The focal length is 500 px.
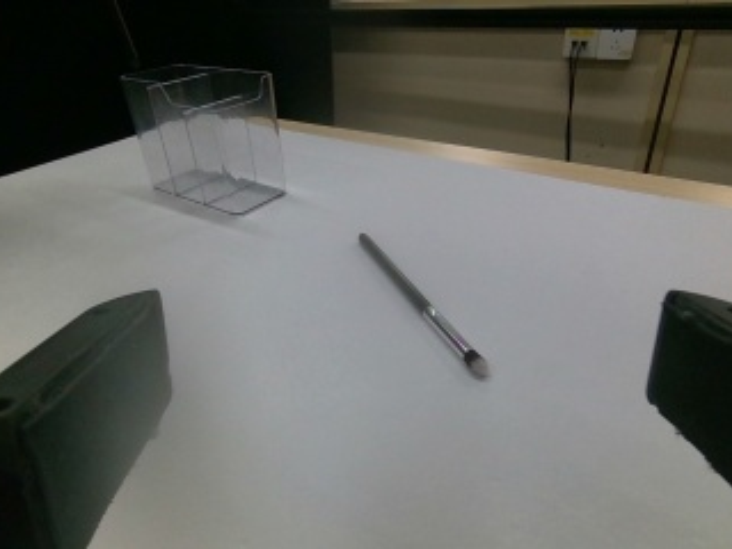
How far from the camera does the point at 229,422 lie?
21.8 centimetres

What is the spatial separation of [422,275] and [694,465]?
0.168 metres

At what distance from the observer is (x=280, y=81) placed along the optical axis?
1.280 meters

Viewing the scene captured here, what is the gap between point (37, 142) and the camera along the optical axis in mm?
832

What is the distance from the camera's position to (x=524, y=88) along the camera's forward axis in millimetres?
1446

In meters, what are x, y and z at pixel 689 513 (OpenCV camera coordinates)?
(0.111, 0.082, 0.169)

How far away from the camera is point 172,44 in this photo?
1.000 meters

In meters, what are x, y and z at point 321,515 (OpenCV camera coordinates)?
(-0.016, 0.086, 0.177)

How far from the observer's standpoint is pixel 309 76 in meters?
1.368

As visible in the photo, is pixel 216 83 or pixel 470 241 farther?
pixel 216 83

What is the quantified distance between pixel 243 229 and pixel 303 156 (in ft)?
0.536

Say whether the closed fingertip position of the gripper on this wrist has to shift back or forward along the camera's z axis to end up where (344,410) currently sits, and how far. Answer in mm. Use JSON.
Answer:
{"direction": "forward", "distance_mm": 107}

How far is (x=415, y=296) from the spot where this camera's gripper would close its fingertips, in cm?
16.9

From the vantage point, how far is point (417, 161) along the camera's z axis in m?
0.485

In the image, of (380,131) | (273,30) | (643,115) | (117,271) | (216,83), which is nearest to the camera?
(117,271)

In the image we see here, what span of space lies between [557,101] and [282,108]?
775 mm

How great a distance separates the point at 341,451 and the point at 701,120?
1459 millimetres

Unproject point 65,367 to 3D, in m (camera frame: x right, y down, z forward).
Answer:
(-0.035, 0.011, 0.057)

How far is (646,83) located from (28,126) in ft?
4.585

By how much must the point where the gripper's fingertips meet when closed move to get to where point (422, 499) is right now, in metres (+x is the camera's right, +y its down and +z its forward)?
(0.012, 0.076, 0.068)

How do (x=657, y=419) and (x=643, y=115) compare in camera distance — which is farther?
(x=643, y=115)

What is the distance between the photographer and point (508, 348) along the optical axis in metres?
0.247

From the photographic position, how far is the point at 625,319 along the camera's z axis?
0.261 metres

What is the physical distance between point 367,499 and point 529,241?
0.218 metres

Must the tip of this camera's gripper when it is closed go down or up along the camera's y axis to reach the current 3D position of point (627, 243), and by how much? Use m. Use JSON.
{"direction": "up", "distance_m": 0.027}

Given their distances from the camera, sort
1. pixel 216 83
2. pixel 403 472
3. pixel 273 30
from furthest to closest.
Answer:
pixel 273 30
pixel 216 83
pixel 403 472

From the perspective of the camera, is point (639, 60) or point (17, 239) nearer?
point (17, 239)
